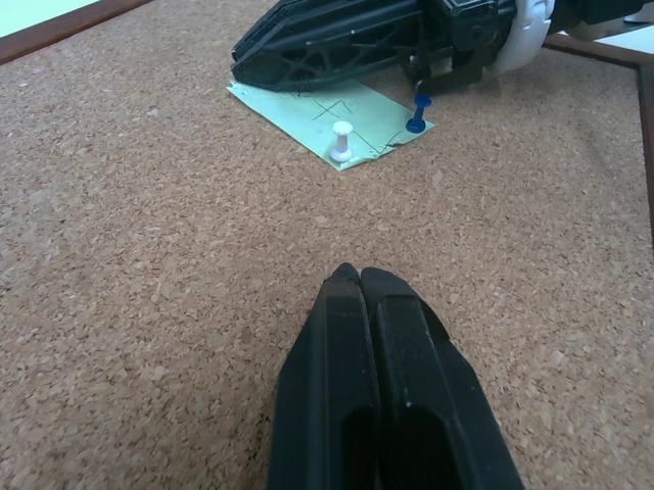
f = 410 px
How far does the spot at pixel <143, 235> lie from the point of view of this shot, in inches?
4.5 in.
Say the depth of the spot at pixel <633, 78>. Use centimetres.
20.0 cm.
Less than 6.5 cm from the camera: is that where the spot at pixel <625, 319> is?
No.
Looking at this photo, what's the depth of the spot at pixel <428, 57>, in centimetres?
15.7 cm.
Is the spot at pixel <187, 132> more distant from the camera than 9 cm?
Yes.
